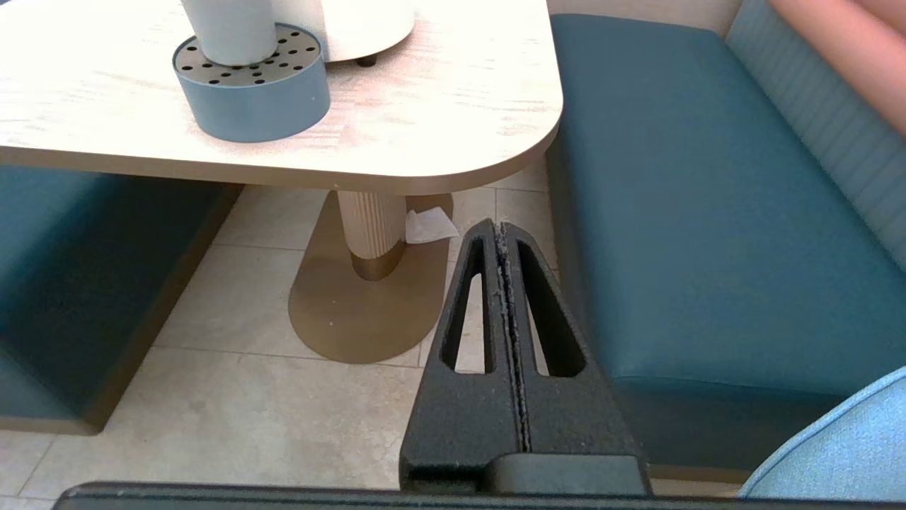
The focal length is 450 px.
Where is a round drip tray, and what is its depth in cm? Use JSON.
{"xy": [259, 101], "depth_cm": 35.2}
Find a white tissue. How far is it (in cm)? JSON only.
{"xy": [429, 225], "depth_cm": 128.1}
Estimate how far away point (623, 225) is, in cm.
73.7
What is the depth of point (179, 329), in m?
1.079
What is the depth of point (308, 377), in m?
1.013
